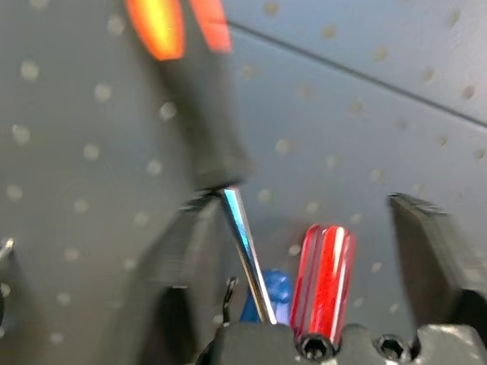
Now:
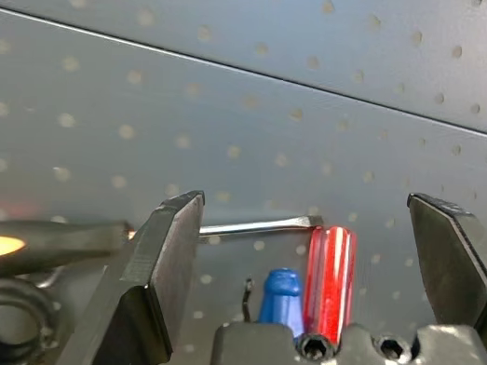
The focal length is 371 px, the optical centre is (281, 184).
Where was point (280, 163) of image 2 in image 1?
[279, 151]
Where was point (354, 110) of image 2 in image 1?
[369, 97]
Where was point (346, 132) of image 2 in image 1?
[358, 123]
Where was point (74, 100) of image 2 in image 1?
[36, 50]
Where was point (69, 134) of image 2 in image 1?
[27, 92]
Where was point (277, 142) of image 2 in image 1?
[277, 127]
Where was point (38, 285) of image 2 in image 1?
out of view
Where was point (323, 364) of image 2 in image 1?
on the gripper
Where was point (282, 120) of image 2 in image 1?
[285, 101]
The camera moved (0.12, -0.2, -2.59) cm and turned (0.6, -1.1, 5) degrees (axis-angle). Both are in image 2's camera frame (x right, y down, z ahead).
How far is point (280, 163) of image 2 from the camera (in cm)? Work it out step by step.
Match in image 1: (279, 151)
Lens distortion: small
Corrected for the turn = (279, 151) rotated by (-0.6, 1.1, -5) degrees = (283, 155)
Disparity in y = 155 − 163 = -8 px, too small to triangulate
Depth by eye ≈ 18.6 cm
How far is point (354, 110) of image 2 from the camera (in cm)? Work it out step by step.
Match in image 1: (369, 97)
Lens distortion: small
Corrected for the turn = (369, 97) rotated by (-0.6, 1.1, -5) degrees = (369, 93)
Disparity in y = 93 − 110 = -17 px
Pixels from centre = 93 − 184 = -91 px
Depth = (focal length × move down − pixels from centre × move ahead) / disparity = (371 × (-0.2) − (-91) × (-2.59)) / (-17) = (-74.2 − 235.69) / (-17) = -309.89 / (-17) = 18.2 cm
